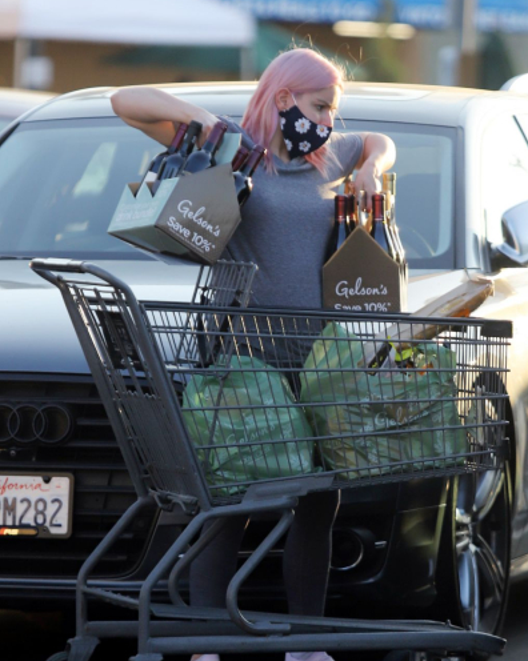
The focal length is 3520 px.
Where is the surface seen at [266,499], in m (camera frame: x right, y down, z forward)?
(0.00, 0.39, 8.08)

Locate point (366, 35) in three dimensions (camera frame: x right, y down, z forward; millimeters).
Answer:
(1628, -4713, 56224)

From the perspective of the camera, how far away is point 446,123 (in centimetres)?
1154

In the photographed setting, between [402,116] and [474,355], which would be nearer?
[474,355]

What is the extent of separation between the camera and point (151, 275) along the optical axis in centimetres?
1018

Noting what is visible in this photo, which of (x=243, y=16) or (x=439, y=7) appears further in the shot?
(x=439, y=7)

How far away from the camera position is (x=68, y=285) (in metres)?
8.15

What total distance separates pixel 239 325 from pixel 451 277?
2.17 meters

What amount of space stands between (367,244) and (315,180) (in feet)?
1.54

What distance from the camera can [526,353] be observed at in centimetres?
1022

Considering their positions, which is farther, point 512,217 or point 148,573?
point 512,217

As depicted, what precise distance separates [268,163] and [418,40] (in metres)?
51.5

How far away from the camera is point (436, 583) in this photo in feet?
30.8

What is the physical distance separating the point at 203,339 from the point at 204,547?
1.63 ft

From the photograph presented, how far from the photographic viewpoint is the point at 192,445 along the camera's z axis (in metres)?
7.94

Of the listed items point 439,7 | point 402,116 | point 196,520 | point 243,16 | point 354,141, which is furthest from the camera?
point 439,7

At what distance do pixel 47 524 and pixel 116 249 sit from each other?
90.1 inches

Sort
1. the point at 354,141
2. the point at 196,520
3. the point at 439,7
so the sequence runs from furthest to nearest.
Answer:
the point at 439,7
the point at 354,141
the point at 196,520

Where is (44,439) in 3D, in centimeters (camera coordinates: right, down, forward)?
(-55, 27, 889)

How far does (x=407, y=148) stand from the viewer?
448 inches

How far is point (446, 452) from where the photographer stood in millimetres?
8629

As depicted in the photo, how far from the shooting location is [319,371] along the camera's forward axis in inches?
325

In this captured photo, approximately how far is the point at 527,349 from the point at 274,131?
1.38 metres
